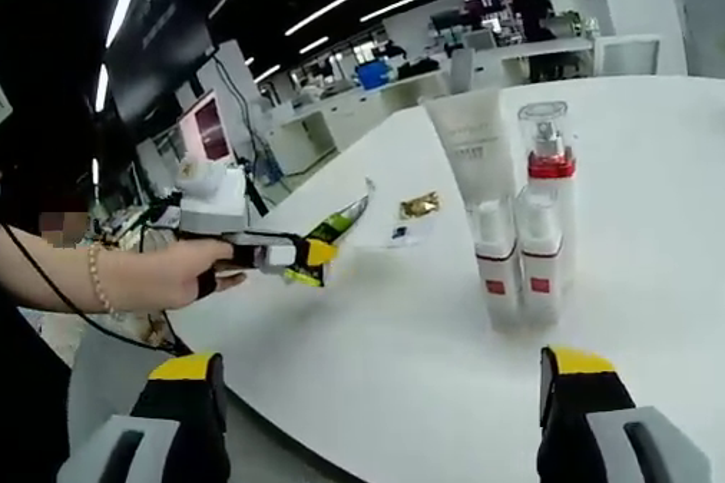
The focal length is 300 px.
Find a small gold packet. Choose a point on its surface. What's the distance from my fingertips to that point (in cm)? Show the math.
Where the fingertips would meet: pixel (406, 346), depth: about 12.8 cm
Small gold packet: pixel (416, 207), depth: about 49.1 cm
Forward = object depth - fingertip depth = 49.1 - 12.8 = 36.3 cm
Right of the fingertips: about 4.6 cm
Down from the fingertips: about -8.0 cm
Straight-line distance = sqrt(forward^2 + right^2 + down^2) = sqrt(36.3^2 + 4.6^2 + (-8.0)^2) = 37.5 cm
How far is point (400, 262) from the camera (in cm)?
38.7
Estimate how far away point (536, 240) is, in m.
0.187
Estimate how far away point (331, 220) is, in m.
0.365
